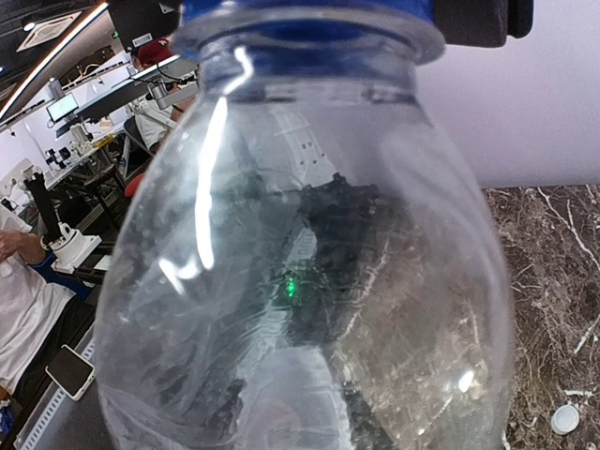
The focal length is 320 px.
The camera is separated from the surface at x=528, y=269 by 38.4 centimetres.
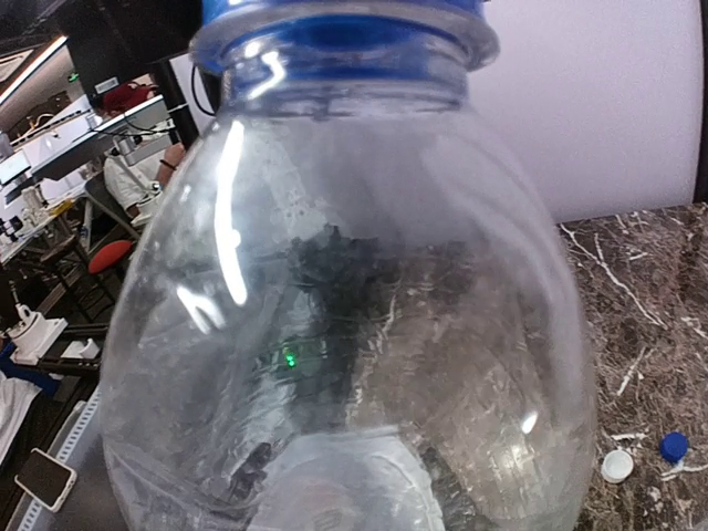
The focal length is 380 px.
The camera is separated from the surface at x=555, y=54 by 48.3 centimetres.
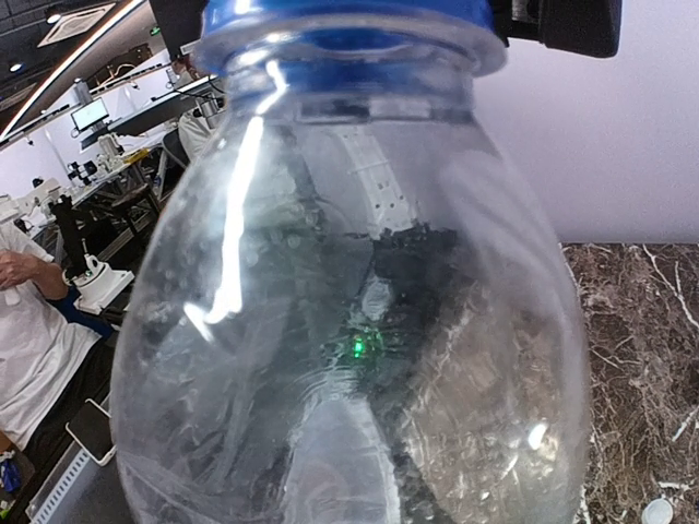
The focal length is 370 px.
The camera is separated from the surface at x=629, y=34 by 35.9 centimetres.
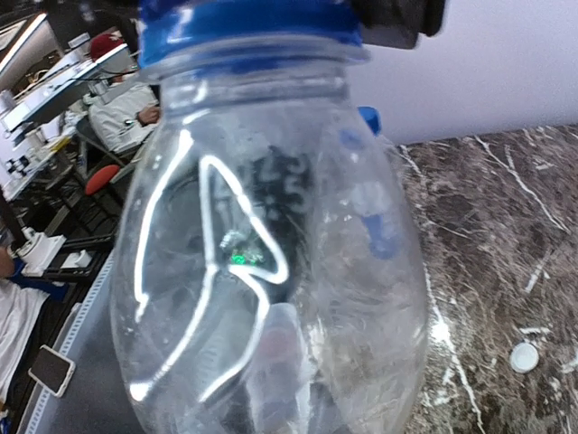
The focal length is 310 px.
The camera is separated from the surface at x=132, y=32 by 53.1 centimetres.
